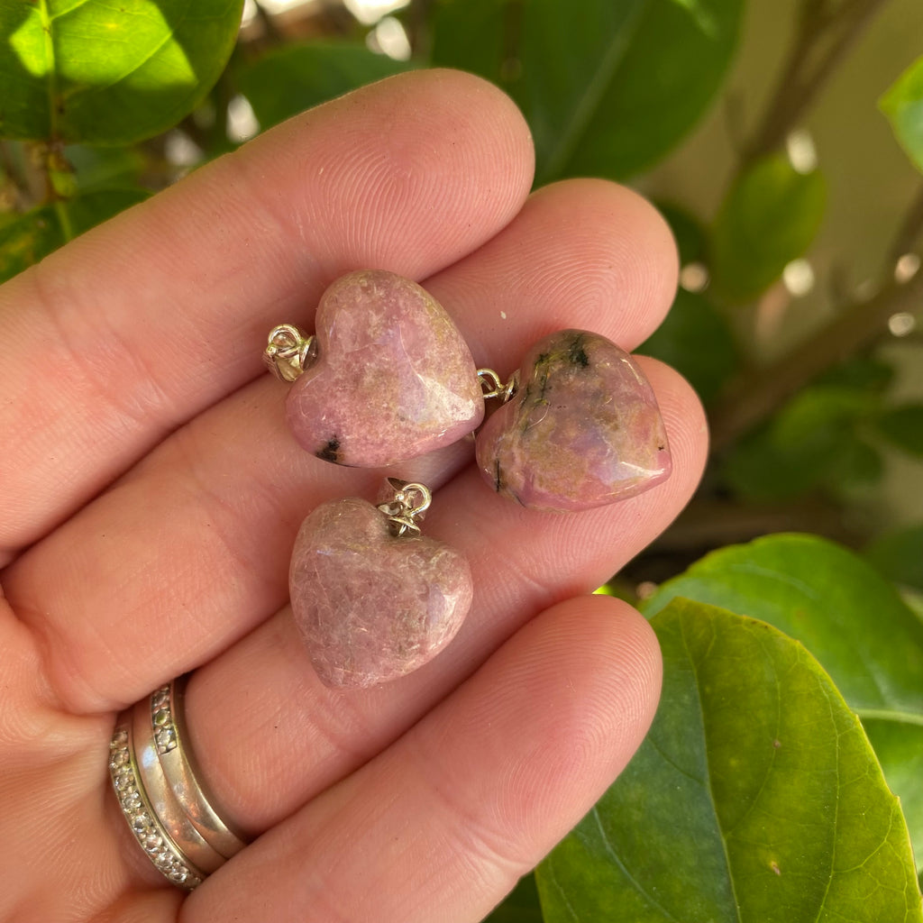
- the heart-shaped stone pendant @ 576,428 width (real) (m): 0.017
- the rhodonite heart pendant @ 378,373 - width (m): 0.018
- the metal loop @ 406,506 z-depth (m): 0.130
- the rhodonite heart pendant @ 378,373 distance to camera (m): 0.126
- the stacked silver ring @ 168,791 longest dimension (m): 0.018
